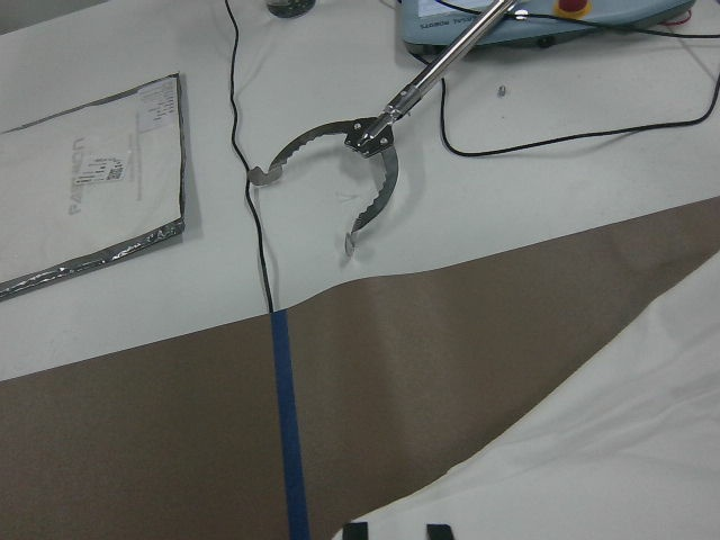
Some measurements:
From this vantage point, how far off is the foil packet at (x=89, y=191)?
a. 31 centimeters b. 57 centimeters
b
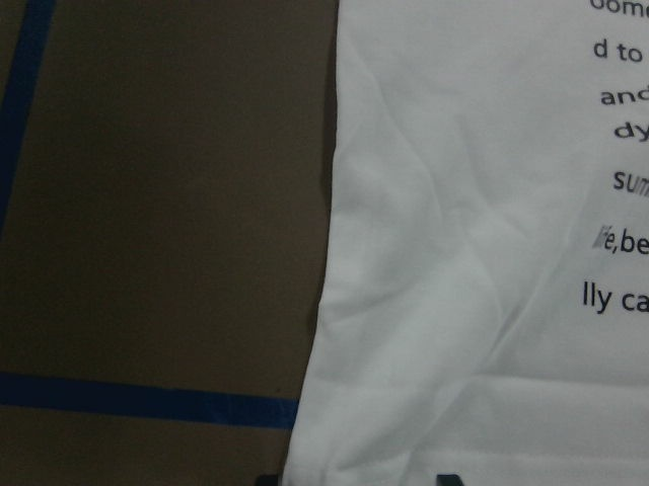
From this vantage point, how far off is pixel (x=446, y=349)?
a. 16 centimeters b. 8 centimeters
a
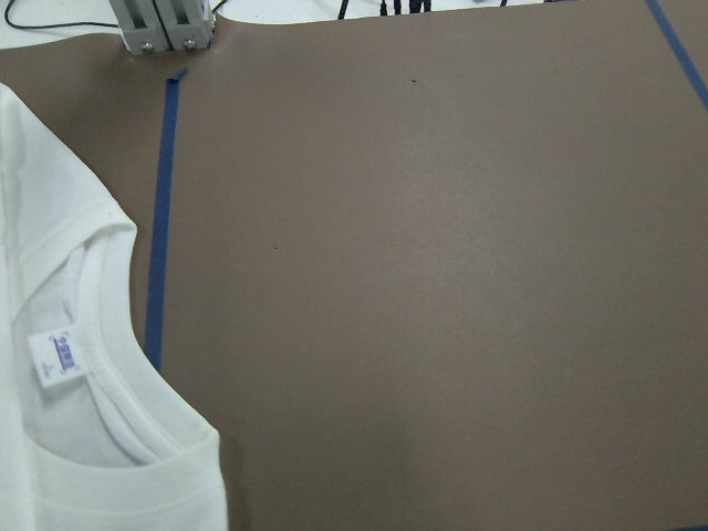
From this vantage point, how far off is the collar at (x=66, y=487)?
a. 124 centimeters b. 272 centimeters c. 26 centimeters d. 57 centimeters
c
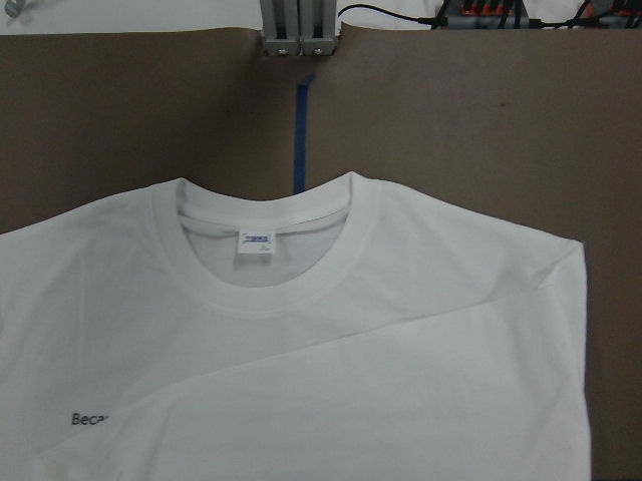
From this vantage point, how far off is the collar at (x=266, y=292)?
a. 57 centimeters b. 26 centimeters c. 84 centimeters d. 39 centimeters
d
